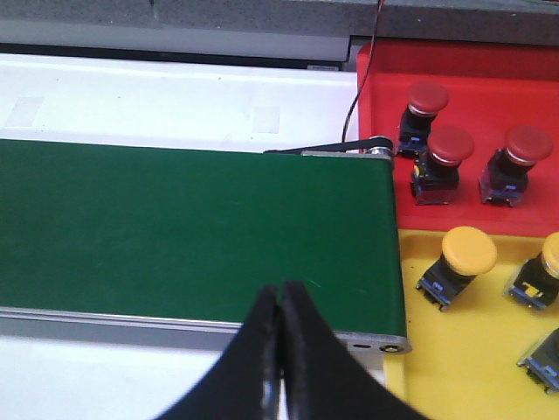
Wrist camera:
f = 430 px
> How wide is the red button at (428, 96) where the fingers would close on it?
A) 2 cm
B) 1 cm
C) 4 cm
C)
> How wide should I open the fingers to get around the yellow button at (468, 249)?
A) 5 cm
B) 4 cm
B)
> The red button at (428, 96) to the yellow tray at (460, 374), how far?
A) 38 cm
B) 24 cm
B)
> If you stretched a string from the red tray at (503, 87) straight to the yellow button at (468, 249), how long would it be?
A) 16 cm
B) 29 cm
B)
